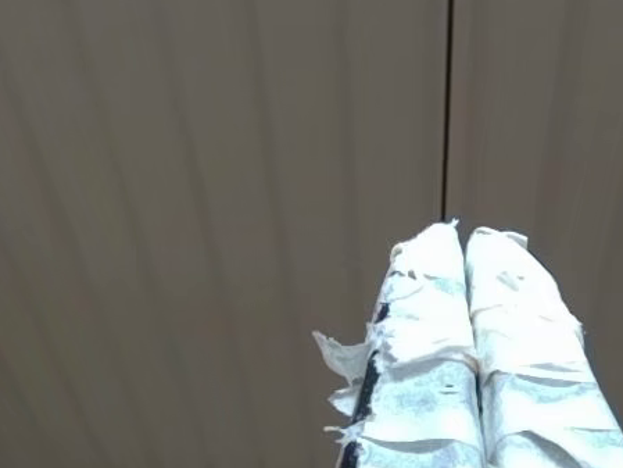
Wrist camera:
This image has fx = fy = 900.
- How much distance separates the camera from point column 63, row 128, in inches? Roughly is fine. Answer in JSON.
- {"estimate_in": 21}
- How much distance separates the camera from point column 240, row 372, in inches? Roughly is fine. Answer in JSON.
- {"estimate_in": 27}
- How much distance separates the camera from point column 415, row 59, in inches? Roughly is fine. Answer in JSON.
- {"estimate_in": 18}
- How much distance separates the camera from point column 289, row 307, in inches? Roughly is fine. Answer in JSON.
- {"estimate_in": 25}
- How much distance separates the camera from point column 570, row 90, in inches? Roughly is fine. Answer in JSON.
- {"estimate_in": 18}
- How much distance separates the camera from point column 47, row 111, in inches? Roughly is fine. Answer in JSON.
- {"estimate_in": 21}
- Point column 576, row 21 is how far from the camera, in inches? Roughly is fine. Answer in JSON.
- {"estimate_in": 17}
